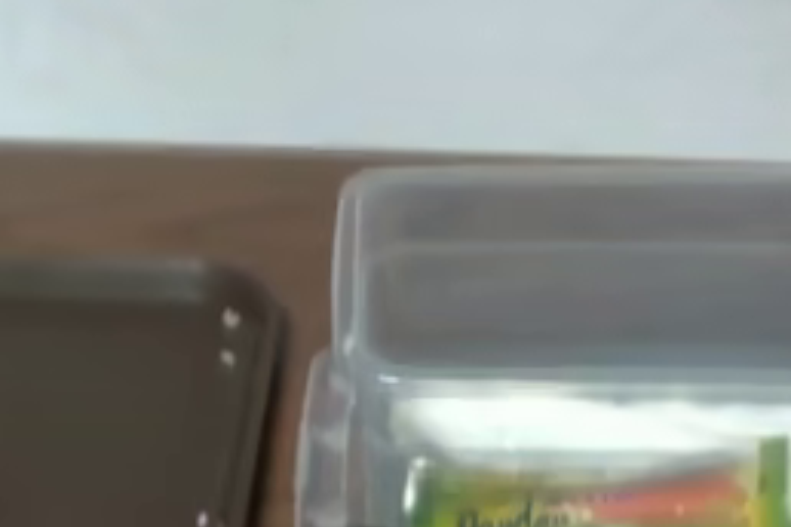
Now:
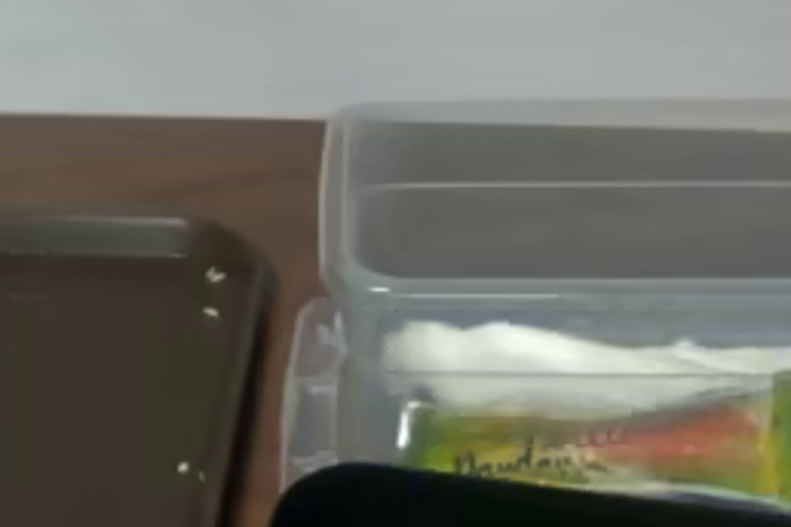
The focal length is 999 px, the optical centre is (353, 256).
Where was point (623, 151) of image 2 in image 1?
[623, 214]
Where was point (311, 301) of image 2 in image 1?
[324, 349]
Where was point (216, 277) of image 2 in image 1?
[232, 320]
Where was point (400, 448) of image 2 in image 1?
[407, 510]
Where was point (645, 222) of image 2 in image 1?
[644, 279]
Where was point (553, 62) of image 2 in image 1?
[559, 98]
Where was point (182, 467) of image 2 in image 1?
[201, 519]
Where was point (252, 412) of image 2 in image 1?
[267, 461]
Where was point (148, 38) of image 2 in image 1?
[165, 72]
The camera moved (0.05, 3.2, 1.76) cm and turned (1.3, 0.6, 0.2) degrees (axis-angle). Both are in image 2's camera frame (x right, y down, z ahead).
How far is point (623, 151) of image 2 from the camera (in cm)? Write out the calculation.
In image 1: (623, 214)
Lens distortion: small
Without the rotation = (623, 214) rotated by (-1.3, -0.6, -0.2) degrees = (612, 236)
Parallax in y = 236 - 151 = 85 px
Pixels from centre = 236 - 256 = -20 px
Depth = (focal length · move down - pixels from centre · move ahead) / parallax = (999 · 3.2 - (-20) · 1.76) / 85 = (3196.8 - (-35.2)) / 85 = 3232 / 85 = 38.0 cm
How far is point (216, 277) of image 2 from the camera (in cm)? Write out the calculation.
In image 1: (232, 320)
Lens distortion: small
Without the rotation = (232, 320) rotated by (-1.3, -0.6, -0.2) degrees = (221, 343)
Parallax in y = 343 - 277 = 66 px
Pixels from centre = 343 - 256 = 87 px
Depth = (focal length · move down - pixels from centre · move ahead) / parallax = (999 · 3.2 - 87 · 1.76) / 66 = (3196.8 - 153.12) / 66 = 3043.68 / 66 = 46.1 cm
